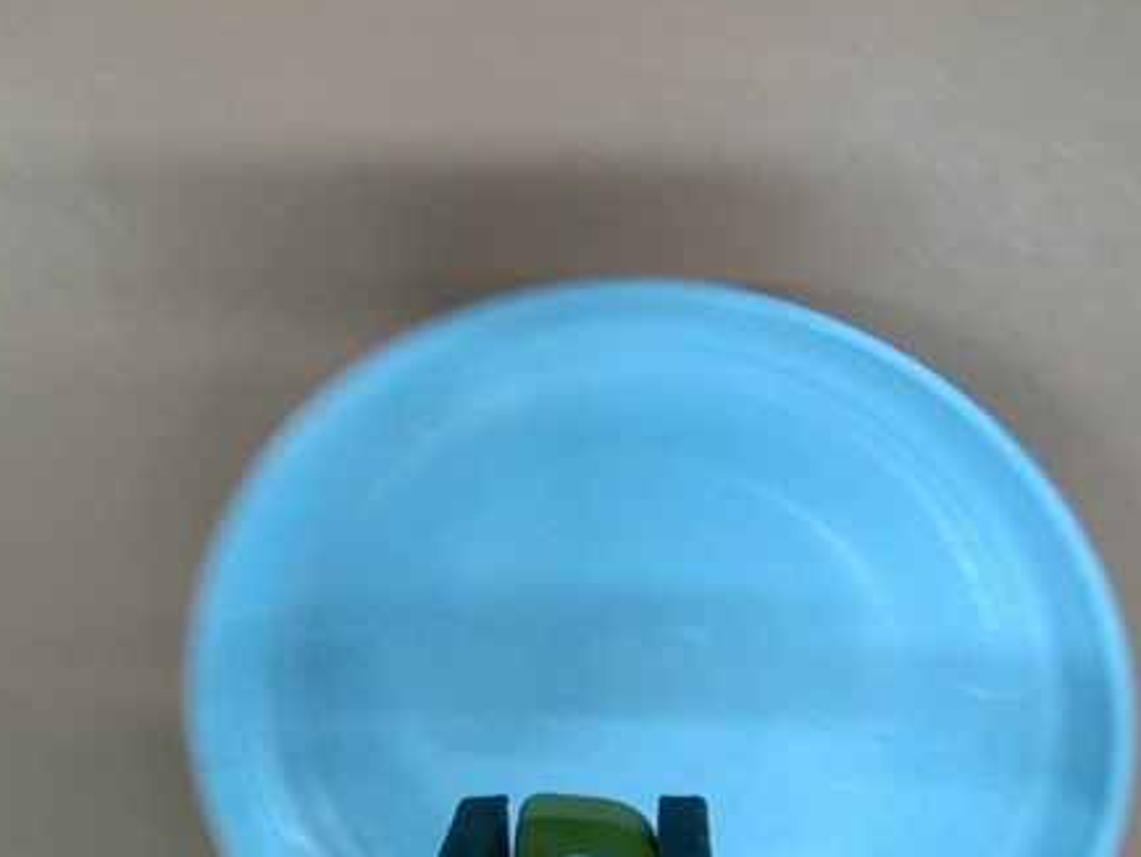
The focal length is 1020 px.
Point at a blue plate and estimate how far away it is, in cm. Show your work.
Location: (632, 542)
Edge pixels: (196, 608), (1124, 645)
Size in the image = √((1124 − 196)² + (645 − 608)²) = 929 px
Real size ≈ 19.3 cm
Depth = focal length × real size / size in the image = 1020 × 19.3 / 929 = 21.2 cm
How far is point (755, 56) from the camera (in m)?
0.206
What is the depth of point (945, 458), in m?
0.207
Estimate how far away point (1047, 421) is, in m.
0.218
